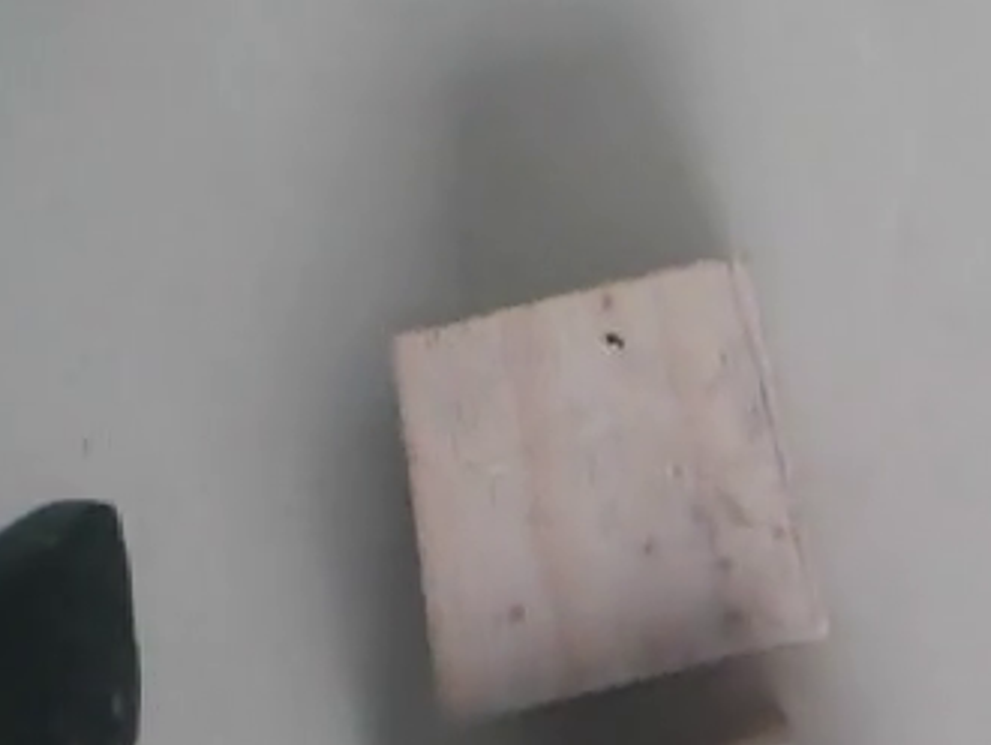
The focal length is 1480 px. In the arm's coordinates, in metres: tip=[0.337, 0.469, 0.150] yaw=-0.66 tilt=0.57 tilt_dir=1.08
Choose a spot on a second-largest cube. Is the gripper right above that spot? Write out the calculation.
Second-largest cube: pixel (602, 479)
Spot straight below the gripper: (739, 557)
Gap right in the picture ≈ -0.021 m
Gap up in the picture ≈ 0.011 m
Picture right, in the arm's axes = (cos(yaw), sin(yaw)) = (cos(-0.66), sin(-0.66)) = (0.790, -0.613)
Picture up, in the arm's axes = (-sin(yaw), cos(yaw)) = (0.613, 0.790)
Move = gap right × picture right + gap up × picture up = -0.021 × (0.790, -0.613) + 0.011 × (0.613, 0.790) = (-0.010, 0.022) m
Target = tip + move = (0.337, 0.469) + (-0.010, 0.022) = (0.327, 0.491) m
Distance to move = √((-0.010)² + 0.022²) = 0.024 m
Lined up (within 0.02 m)? 0.024 ≥ 0.02, so no
